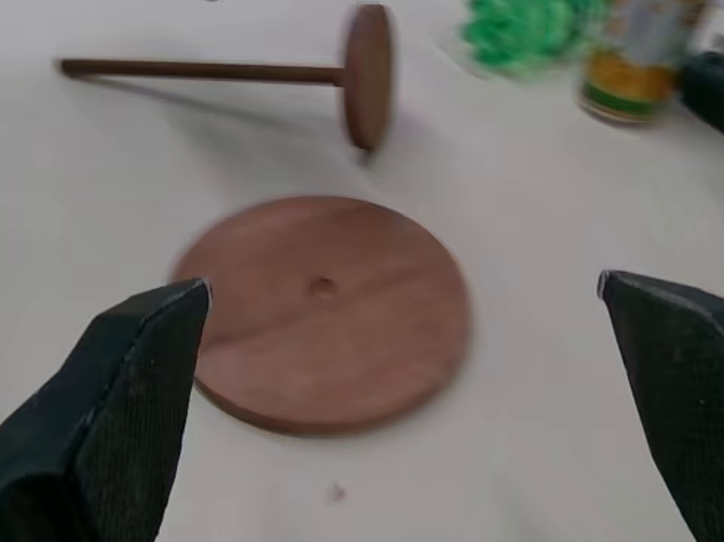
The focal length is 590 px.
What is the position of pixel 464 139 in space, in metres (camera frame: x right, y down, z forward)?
(0.071, -0.091, 0.402)

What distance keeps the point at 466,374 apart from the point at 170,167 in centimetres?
21.6

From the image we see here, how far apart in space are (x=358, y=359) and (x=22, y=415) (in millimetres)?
193

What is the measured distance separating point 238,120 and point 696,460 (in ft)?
1.198

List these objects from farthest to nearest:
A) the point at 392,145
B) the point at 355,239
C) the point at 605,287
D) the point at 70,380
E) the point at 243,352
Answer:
the point at 392,145 > the point at 355,239 > the point at 243,352 > the point at 605,287 > the point at 70,380

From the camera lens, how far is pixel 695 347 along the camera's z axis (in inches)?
3.03

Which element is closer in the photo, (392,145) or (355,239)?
(355,239)

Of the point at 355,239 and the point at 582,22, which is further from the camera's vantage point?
the point at 582,22

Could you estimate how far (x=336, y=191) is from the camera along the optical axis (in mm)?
349

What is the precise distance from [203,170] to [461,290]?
17.6 centimetres

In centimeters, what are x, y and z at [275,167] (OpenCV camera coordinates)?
(-5.4, -6.5, 36.1)

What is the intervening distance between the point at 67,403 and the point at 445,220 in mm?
290

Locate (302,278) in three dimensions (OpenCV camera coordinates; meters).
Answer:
(-0.029, 0.003, 0.279)

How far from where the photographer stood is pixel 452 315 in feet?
0.892

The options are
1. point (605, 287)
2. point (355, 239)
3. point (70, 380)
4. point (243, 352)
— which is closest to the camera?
point (70, 380)

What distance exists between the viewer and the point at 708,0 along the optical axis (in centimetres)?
36.5

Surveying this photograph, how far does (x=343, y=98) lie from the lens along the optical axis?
1.089ft

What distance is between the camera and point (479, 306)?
29.3 centimetres

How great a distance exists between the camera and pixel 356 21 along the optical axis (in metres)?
0.335

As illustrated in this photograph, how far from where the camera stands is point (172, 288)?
3.60 inches

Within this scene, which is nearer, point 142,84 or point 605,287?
point 605,287

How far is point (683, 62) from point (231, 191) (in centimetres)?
31.8

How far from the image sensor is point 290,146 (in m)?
0.378
